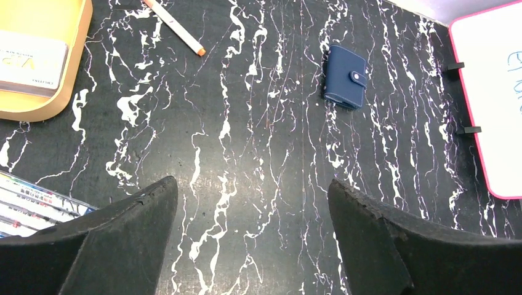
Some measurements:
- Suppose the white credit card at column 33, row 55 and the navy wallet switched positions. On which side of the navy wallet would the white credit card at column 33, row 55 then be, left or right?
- Right.
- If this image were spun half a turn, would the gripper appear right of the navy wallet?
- Yes.
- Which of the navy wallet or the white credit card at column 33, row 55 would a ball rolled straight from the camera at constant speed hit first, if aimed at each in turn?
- The white credit card.
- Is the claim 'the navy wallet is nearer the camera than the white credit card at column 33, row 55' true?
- No.
